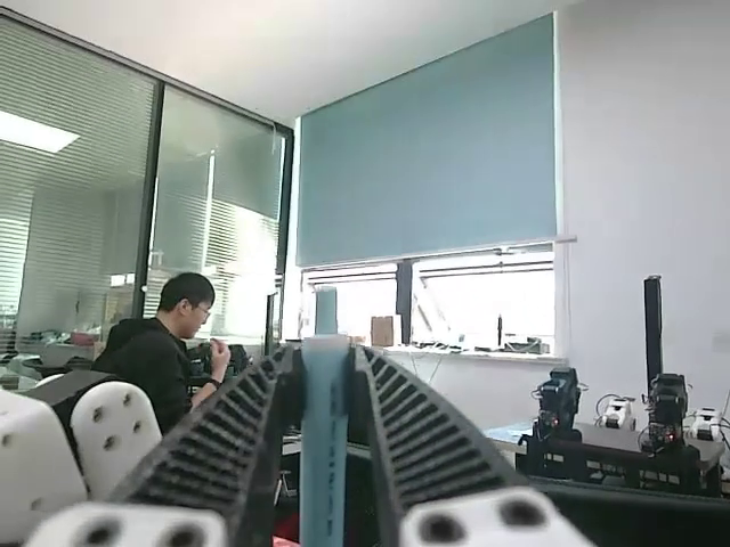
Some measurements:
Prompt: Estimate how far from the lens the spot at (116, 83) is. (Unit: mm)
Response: 3122 millimetres

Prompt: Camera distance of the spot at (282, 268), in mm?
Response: 3731 millimetres

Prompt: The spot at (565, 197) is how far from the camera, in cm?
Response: 252 centimetres

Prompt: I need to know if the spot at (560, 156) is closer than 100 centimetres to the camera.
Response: no

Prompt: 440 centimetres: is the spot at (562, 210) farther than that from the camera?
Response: no

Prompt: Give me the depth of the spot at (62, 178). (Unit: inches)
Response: 114 inches

